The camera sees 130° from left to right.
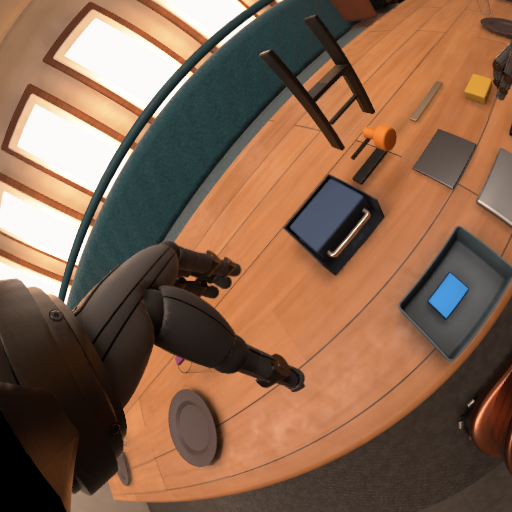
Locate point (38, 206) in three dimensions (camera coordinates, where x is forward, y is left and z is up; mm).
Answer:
(1455, 2143, 488)

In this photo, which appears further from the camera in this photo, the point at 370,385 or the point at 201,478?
the point at 201,478

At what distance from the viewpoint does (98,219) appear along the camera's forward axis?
143.9 cm

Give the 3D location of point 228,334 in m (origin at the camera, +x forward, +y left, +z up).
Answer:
(0.086, 0.011, -0.031)

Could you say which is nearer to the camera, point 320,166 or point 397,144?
point 397,144

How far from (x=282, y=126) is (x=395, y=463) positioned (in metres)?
1.548

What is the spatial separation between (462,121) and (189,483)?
1199mm

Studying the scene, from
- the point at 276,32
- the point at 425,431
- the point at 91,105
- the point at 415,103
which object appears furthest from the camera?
the point at 91,105

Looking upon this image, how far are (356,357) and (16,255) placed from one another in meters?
3.336

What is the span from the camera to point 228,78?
1.237m

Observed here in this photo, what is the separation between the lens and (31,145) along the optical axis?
1.122 meters

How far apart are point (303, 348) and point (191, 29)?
244.2 centimetres

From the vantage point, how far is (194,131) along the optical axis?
1386mm

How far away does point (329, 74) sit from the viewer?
27.3 cm

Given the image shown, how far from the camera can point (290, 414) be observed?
356 millimetres

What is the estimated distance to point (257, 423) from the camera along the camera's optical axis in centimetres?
39.0

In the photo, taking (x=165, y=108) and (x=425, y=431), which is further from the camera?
(x=165, y=108)

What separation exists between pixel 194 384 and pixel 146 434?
0.441 metres

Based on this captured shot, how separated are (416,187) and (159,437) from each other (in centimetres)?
104.5

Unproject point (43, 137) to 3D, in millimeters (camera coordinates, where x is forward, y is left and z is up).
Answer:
(1159, 1874, 1045)

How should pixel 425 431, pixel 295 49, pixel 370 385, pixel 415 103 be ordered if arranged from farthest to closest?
pixel 295 49 > pixel 425 431 > pixel 415 103 > pixel 370 385

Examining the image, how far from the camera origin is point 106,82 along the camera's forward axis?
3.962 feet

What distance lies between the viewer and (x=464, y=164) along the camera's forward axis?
0.275 metres
